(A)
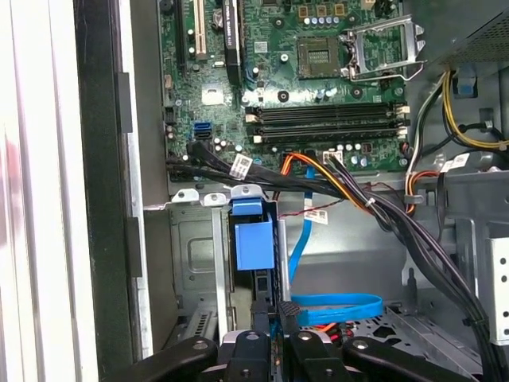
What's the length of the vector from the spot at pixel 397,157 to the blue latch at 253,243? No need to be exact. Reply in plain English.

The actual distance between the spot at pixel 397,157 and the blue latch at 253,243 is close to 216 mm.

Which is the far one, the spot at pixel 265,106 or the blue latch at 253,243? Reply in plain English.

Between the spot at pixel 265,106 and the blue latch at 253,243, the object deeper in the scene is the spot at pixel 265,106.

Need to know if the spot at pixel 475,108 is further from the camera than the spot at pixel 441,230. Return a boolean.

True

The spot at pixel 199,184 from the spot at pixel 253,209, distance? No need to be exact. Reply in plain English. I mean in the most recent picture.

The segment joining the spot at pixel 199,184 and the spot at pixel 253,209 has a length of 159 mm.

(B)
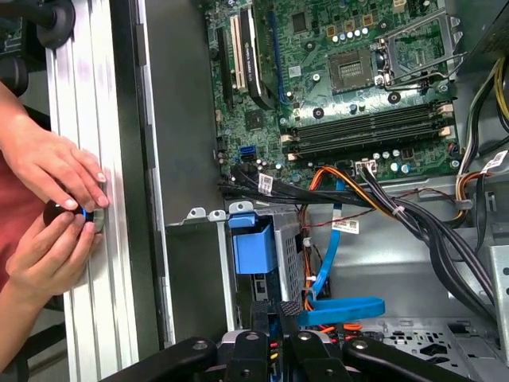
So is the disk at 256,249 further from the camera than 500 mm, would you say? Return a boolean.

False

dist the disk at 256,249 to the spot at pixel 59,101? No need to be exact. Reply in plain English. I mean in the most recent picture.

The disk at 256,249 and the spot at pixel 59,101 are 458 mm apart.

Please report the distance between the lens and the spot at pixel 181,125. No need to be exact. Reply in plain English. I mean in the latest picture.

The camera is separated from the spot at pixel 181,125 by 277 mm.

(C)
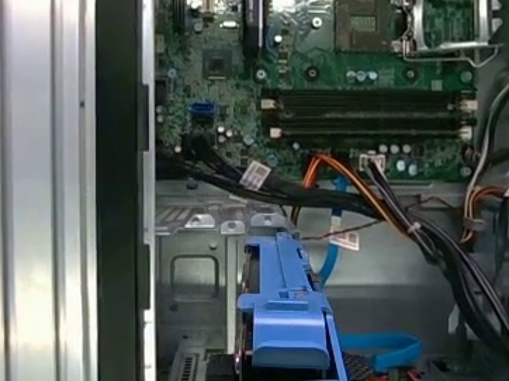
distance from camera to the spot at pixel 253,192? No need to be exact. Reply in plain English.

Judging by eye, the spot at pixel 253,192 is 362 mm from the camera.

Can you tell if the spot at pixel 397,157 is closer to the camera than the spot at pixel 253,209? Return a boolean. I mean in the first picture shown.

False

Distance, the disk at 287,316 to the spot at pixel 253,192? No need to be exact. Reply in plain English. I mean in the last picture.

The estimated distance from the spot at pixel 253,192 to the disk at 287,316 is 228 mm.

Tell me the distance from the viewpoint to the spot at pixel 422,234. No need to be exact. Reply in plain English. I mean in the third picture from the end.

Relative to the camera, the spot at pixel 422,234 sits at a depth of 245 mm.

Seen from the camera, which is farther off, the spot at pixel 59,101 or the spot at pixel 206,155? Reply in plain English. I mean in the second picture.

Of the spot at pixel 59,101 and the spot at pixel 206,155, the more distant from the viewpoint is the spot at pixel 59,101.

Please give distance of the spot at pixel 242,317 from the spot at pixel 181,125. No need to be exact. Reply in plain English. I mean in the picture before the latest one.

Straight-line distance, the spot at pixel 242,317 to the spot at pixel 181,125: 167 mm.

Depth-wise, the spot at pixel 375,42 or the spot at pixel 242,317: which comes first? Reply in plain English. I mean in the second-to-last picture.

Between the spot at pixel 375,42 and the spot at pixel 242,317, the one that comes first in depth is the spot at pixel 242,317.

